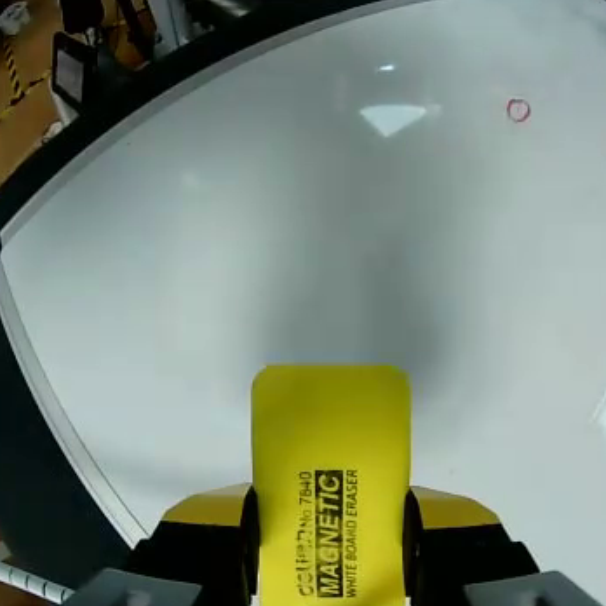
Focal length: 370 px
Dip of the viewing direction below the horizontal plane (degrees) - 79 deg
